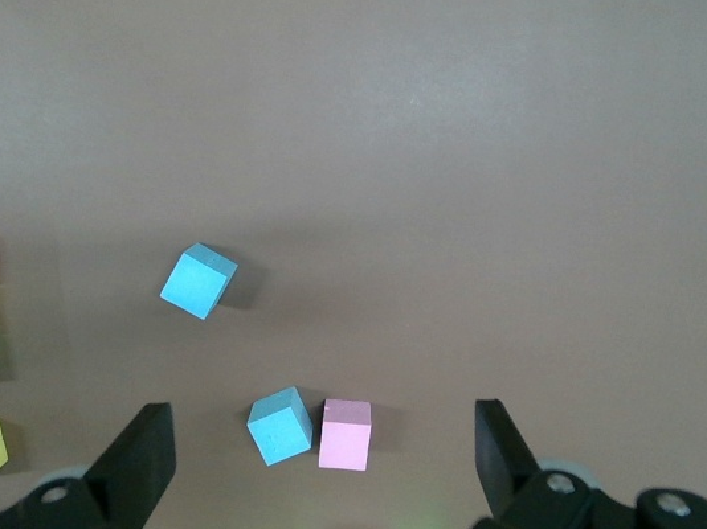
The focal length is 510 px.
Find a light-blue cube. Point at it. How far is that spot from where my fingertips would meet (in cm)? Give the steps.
Where the fingertips would meet: at (325, 408), depth ~ 16.4 cm
Light-blue cube: at (201, 275), depth ~ 58.9 cm
Forward = object depth - fingertip depth = 58.9 - 16.4 = 42.5 cm
Right of the fingertips ~ -17.0 cm
Down from the fingertips ~ 0.3 cm
Straight-line distance = sqrt(forward**2 + right**2 + down**2) = sqrt(42.5**2 + (-17.0)**2 + 0.3**2) = 45.8 cm
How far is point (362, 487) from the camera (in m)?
0.70
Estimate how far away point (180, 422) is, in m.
0.68
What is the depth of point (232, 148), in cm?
62.7
